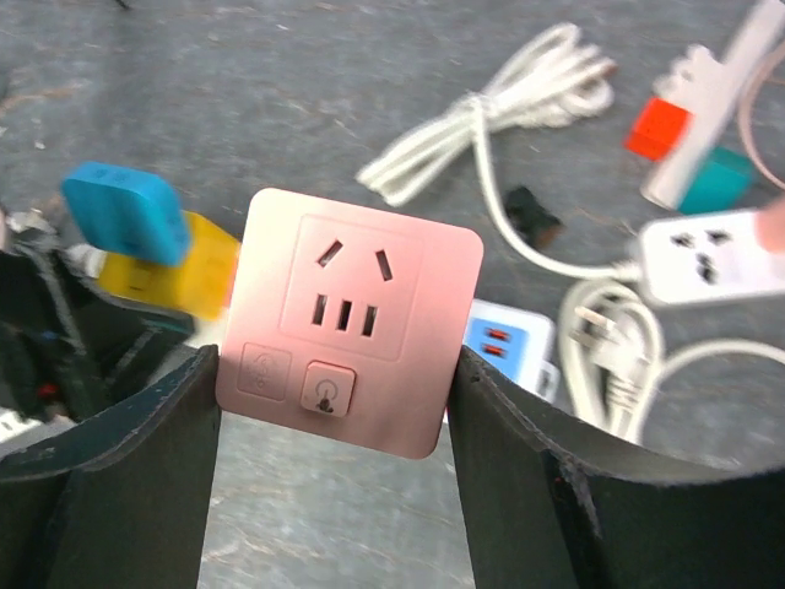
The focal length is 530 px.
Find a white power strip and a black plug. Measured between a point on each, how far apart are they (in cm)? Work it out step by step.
White power strip: pixel (707, 264), depth ~ 30.3 cm
Black plug: pixel (537, 226), depth ~ 33.7 cm
Gap across the image ~ 9.0 cm
Depth gap = 33.7 - 30.3 = 3.4 cm
Total distance = sqrt(gap across the image**2 + depth gap**2) = sqrt(9.0**2 + 3.4**2) = 9.6 cm
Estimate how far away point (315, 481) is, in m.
0.364
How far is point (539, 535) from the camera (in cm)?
7.9
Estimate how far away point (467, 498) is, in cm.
12.2
